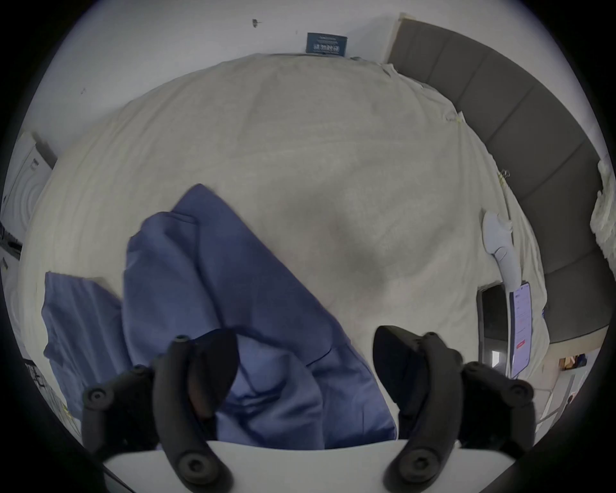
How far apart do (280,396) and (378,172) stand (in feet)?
0.825

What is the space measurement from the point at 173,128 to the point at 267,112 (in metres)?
0.179

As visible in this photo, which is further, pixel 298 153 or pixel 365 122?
pixel 365 122

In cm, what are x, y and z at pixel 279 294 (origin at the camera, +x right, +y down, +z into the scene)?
(-2.4, 3.9, 14.7)

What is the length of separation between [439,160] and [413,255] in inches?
7.19

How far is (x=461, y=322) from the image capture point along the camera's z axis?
0.151 metres

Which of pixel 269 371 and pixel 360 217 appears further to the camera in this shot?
pixel 360 217

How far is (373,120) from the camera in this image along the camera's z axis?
0.785ft

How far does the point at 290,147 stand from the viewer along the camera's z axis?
0.674 feet

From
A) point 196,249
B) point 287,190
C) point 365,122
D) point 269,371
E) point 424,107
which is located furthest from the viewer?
point 424,107

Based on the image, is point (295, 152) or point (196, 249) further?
point (295, 152)

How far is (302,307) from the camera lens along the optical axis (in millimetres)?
146

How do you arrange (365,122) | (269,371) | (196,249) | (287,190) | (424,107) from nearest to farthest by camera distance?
1. (269,371)
2. (196,249)
3. (287,190)
4. (365,122)
5. (424,107)

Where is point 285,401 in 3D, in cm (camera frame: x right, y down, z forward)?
(-1.8, 12.2, 11.0)

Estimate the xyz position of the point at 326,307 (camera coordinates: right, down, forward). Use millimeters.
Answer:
(15, 51, 149)

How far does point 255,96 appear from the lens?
260mm

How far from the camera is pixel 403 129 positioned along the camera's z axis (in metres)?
0.238

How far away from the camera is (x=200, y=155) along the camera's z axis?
197mm

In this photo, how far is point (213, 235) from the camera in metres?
0.161

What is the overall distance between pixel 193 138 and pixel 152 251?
0.609 ft

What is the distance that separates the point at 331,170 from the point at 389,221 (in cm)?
8.7

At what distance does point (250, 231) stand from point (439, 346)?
171 millimetres

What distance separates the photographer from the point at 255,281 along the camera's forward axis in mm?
150
